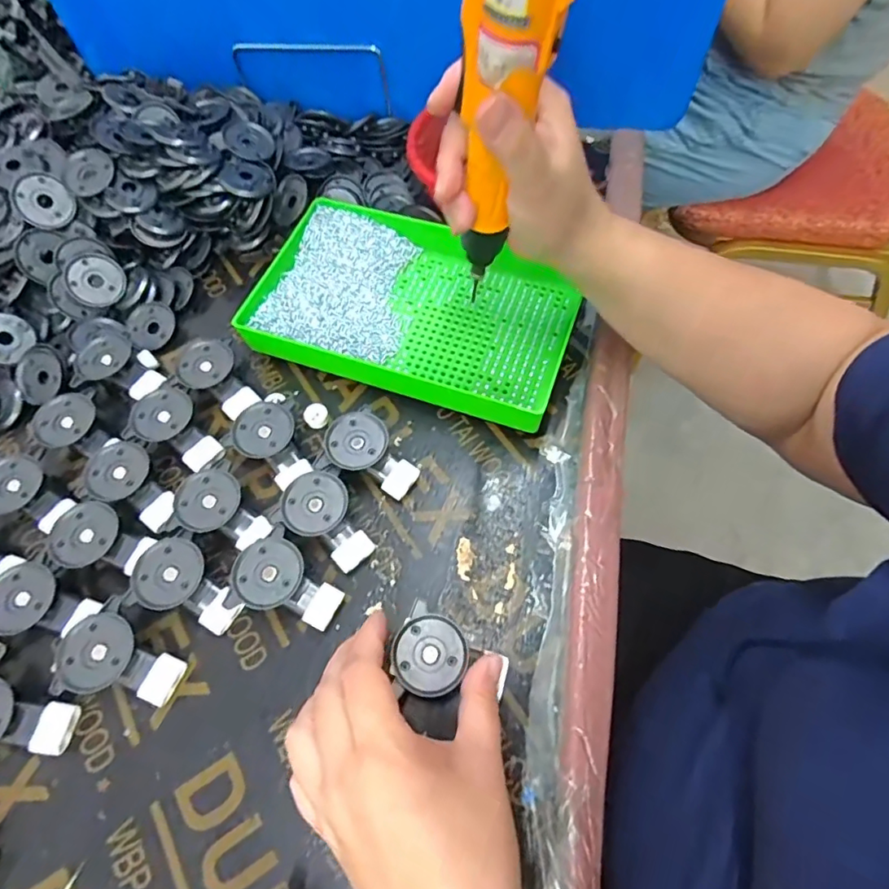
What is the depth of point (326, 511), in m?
0.344
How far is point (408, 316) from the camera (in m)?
0.411
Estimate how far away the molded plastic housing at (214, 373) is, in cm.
41.3
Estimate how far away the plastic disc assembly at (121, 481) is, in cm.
37.5
